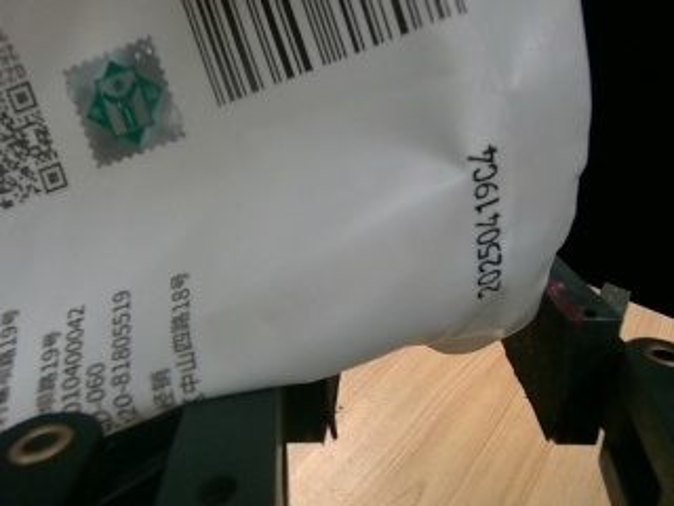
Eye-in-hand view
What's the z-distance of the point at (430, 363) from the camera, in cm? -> 26.9 cm
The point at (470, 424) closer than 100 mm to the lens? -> no
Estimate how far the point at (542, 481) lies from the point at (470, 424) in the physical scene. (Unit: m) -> 0.042 m
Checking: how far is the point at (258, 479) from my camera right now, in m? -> 0.050 m
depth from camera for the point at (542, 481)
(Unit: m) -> 0.206 m
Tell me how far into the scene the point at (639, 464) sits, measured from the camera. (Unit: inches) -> 2.5 in
